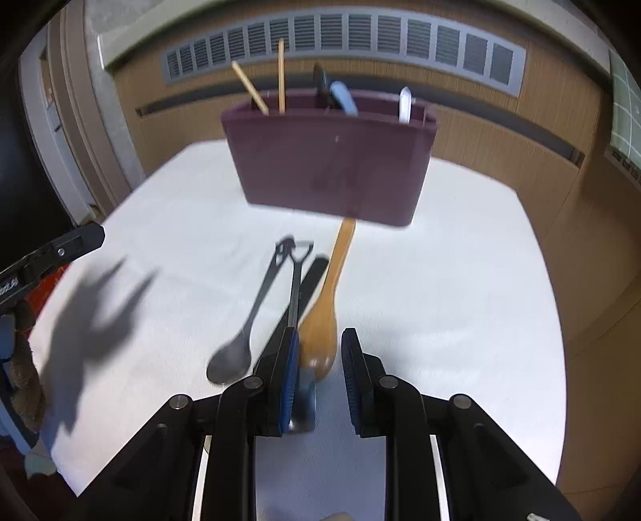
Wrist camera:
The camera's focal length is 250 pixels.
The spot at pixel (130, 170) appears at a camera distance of 0.462 m.
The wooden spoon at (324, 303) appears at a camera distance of 0.170 m.
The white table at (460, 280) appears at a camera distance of 0.179 m.
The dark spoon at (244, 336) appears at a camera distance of 0.159 m.
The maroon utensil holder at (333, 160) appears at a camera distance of 0.182 m.
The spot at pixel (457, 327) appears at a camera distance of 0.154 m.
